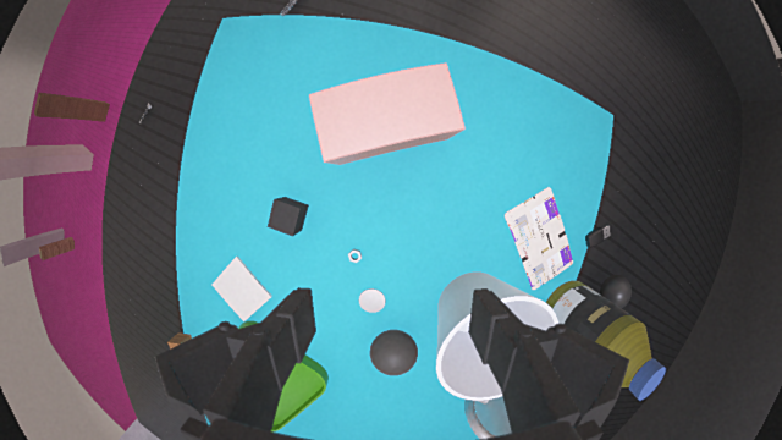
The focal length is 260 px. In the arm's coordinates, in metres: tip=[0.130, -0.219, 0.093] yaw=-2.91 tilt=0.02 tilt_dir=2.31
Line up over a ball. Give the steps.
Ball: pixel (394, 352)
Where the gripper would land: (391, 253)
Offset right in the image ≈ 0.002 m
Offset up in the image ≈ -0.073 m
Image right, in the arm's axes = (cos(yaw), sin(yaw)) = (cos(-2.91), sin(-2.91)) = (-0.973, -0.230)
Image up, in the arm's axes = (-sin(yaw), cos(yaw)) = (0.230, -0.973)
Move = offset right × image right + offset up × image up = 0.002 × (-0.973, -0.230) + (-0.073) × (0.230, -0.973) = (-0.019, 0.071) m
New position = tip + move = (0.130, -0.219) + (-0.019, 0.071) = (0.111, -0.148) m
Length of the move = √((-0.019)² + 0.071²) = 0.073 m
Lined up before the move (within 0.02 m)? 0.073 ≥ 0.02, so no
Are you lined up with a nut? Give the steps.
Nut: pixel (352, 258)
Where the gripper would land: (391, 253)
Offset right in the image ≈ -0.033 m
Offset up in the image ≈ -0.004 m
Image right, in the arm's axes = (cos(yaw), sin(yaw)) = (cos(-2.91), sin(-2.91)) = (-0.973, -0.230)
Image up, in the arm's axes = (-sin(yaw), cos(yaw)) = (0.230, -0.973)
Move = offset right × image right + offset up × image up = -0.033 × (-0.973, -0.230) + (-0.004) × (0.230, -0.973) = (0.031, 0.011) m
New position = tip + move = (0.130, -0.219) + (0.031, 0.011) = (0.161, -0.208) m
Length of the move = √(0.031² + 0.011²) = 0.033 m
Lined up (within 0.02 m)? 0.033 ≥ 0.02, so no
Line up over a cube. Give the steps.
Cube: pixel (287, 215)
Where the gripper would land: (391, 253)
Offset right in the image ≈ -0.079 m
Offset up in the image ≈ 0.035 m
Image right, in the arm's axes = (cos(yaw), sin(yaw)) = (cos(-2.91), sin(-2.91)) = (-0.973, -0.230)
Image up, in the arm's axes = (-sin(yaw), cos(yaw)) = (0.230, -0.973)
Move = offset right × image right + offset up × image up = -0.079 × (-0.973, -0.230) + 0.035 × (0.230, -0.973) = (0.085, -0.016) m
New position = tip + move = (0.130, -0.219) + (0.085, -0.016) = (0.215, -0.235) m
Length of the move = √(0.085² + (-0.016)²) = 0.086 m
Lined up before the move (within 0.02 m)? 0.086 ≥ 0.02, so no
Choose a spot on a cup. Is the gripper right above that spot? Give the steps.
Cup: pixel (461, 350)
Where the gripper would land: (391, 253)
Offset right in the image ≈ 0.060 m
Offset up in the image ≈ -0.080 m
Image right, in the arm's axes = (cos(yaw), sin(yaw)) = (cos(-2.91), sin(-2.91)) = (-0.973, -0.230)
Image up, in the arm's axes = (-sin(yaw), cos(yaw)) = (0.230, -0.973)
Move = offset right × image right + offset up × image up = 0.060 × (-0.973, -0.230) + (-0.080) × (0.230, -0.973) = (-0.077, 0.064) m
New position = tip + move = (0.130, -0.219) + (-0.077, 0.064) = (0.053, -0.155) m
Length of the move = √((-0.077)² + 0.064²) = 0.100 m
Lined up (within 0.02 m)? 0.100 ≥ 0.02, so no
